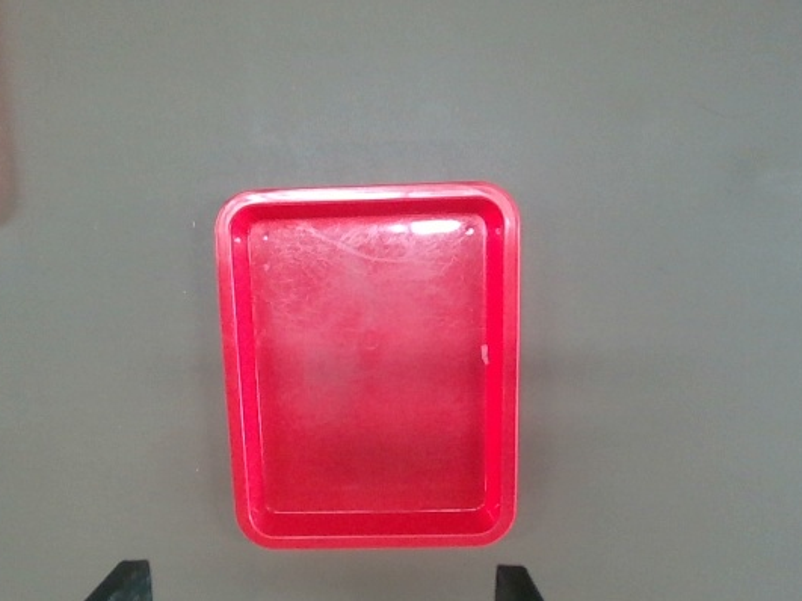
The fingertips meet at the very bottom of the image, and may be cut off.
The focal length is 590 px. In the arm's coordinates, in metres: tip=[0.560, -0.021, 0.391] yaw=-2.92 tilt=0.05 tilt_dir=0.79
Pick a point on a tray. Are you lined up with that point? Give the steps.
Tray: at (373, 364)
Where the gripper would land: (371, 366)
Offset right in the picture ≈ 0.003 m
Offset up in the picture ≈ 0.002 m
Picture right, in the arm's axes = (cos(yaw), sin(yaw)) = (cos(-2.92), sin(-2.92)) = (-0.976, -0.220)
Picture up, in the arm's axes = (-sin(yaw), cos(yaw)) = (0.220, -0.976)
Move = offset right × picture right + offset up × picture up = 0.003 × (-0.976, -0.220) + 0.002 × (0.220, -0.976) = (-0.002, -0.003) m
Target = tip + move = (0.560, -0.021) + (-0.002, -0.003) = (0.558, -0.024) m
Distance to move = √((-0.002)² + (-0.003)²) = 0.004 m
Lined up (within 0.02 m)? 0.004 < 0.02, so yes
